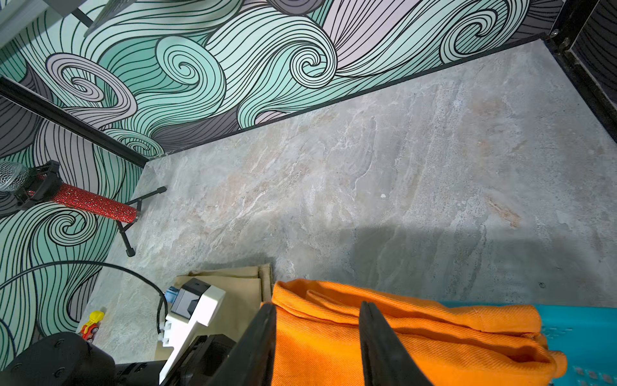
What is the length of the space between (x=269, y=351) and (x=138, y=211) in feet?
2.392

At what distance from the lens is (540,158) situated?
0.316 meters

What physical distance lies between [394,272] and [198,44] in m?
0.567

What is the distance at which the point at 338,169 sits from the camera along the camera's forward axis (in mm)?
437

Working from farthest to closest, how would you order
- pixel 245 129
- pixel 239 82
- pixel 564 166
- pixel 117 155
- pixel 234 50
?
pixel 117 155 → pixel 245 129 → pixel 239 82 → pixel 234 50 → pixel 564 166

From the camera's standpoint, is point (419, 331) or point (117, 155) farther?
point (117, 155)

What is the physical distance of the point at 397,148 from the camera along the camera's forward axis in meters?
0.406

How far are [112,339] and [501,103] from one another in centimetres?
92.7

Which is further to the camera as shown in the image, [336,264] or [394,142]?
[394,142]

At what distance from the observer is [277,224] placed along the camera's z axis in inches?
17.35

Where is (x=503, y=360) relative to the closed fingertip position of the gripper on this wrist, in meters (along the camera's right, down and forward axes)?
(0.150, 0.073, 0.074)

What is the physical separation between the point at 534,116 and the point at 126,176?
1.095 m

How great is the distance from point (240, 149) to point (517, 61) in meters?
0.606

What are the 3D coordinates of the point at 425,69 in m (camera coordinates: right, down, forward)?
(0.257, -0.256, 0.486)

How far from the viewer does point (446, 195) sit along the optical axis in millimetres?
342

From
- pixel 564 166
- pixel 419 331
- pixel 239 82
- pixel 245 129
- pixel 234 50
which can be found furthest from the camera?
pixel 245 129

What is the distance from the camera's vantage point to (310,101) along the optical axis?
1.873 ft

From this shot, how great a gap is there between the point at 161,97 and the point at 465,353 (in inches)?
29.57

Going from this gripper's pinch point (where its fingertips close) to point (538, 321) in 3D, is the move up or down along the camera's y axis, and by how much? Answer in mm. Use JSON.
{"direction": "down", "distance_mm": 50}

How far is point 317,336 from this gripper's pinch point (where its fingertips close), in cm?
15.6

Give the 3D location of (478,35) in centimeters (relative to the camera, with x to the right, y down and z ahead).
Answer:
(33.1, -28.8, 42.7)

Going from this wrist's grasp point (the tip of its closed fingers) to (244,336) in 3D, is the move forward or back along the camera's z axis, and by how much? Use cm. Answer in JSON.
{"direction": "back", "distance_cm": 2.0}

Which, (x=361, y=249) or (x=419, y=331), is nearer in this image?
(x=419, y=331)

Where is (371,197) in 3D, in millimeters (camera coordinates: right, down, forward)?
(109, 10, 387)

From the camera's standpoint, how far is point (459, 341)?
0.184 meters

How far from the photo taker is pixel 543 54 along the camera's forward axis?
0.377 m

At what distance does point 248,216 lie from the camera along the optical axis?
0.479 metres
